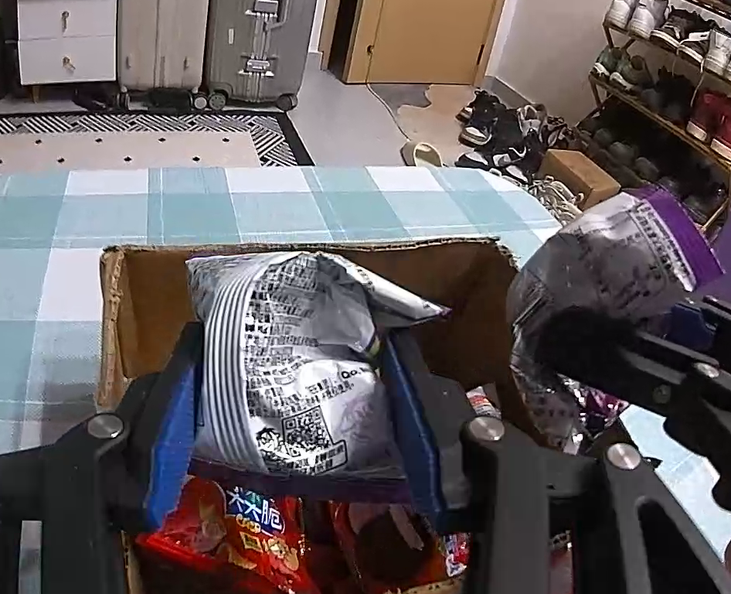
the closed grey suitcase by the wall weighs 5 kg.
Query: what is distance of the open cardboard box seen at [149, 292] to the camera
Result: approximately 10.3 inches
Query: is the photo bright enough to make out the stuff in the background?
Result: yes, the room is lit well enough to see the suitcases and shoes at the back.
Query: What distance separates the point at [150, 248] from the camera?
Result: approximately 9.7 inches
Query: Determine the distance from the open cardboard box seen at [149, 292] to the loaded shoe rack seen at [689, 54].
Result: approximately 80.7 inches
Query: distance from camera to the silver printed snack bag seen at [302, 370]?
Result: approximately 4.4 inches
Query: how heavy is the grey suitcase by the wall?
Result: it weighs 5 kg.
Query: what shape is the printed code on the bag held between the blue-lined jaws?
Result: square
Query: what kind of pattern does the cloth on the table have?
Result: it has a checked pattern in light blue-green and white.
